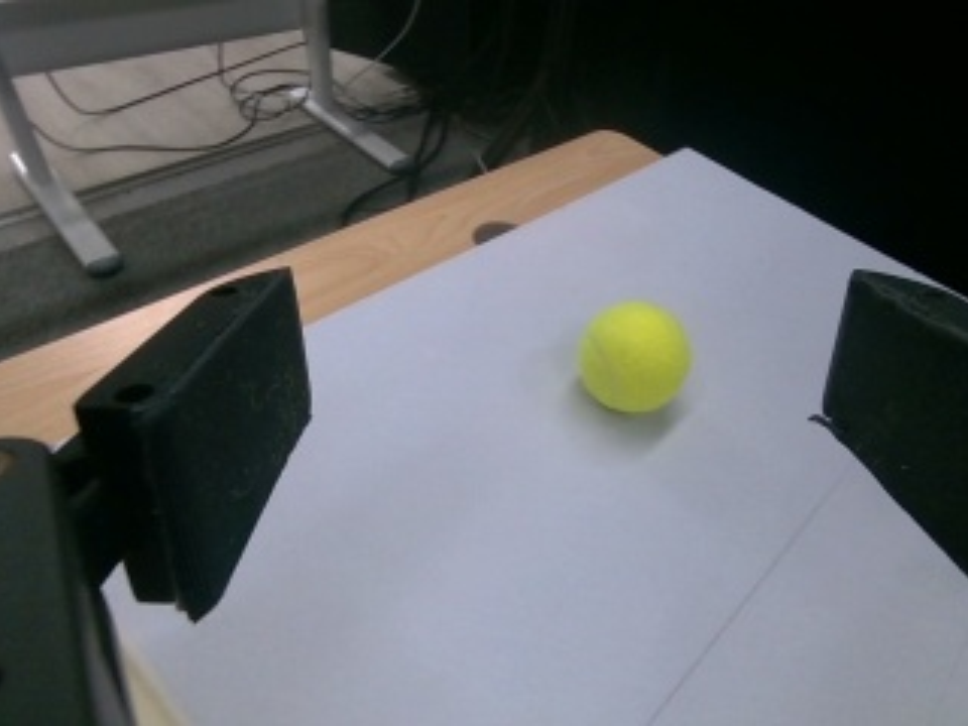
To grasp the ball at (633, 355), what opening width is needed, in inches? 2.5 inches
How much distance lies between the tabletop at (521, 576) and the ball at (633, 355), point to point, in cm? 13.4 centimetres
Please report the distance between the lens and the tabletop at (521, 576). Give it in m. 0.324 metres
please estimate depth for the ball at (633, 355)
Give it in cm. 36.9 centimetres
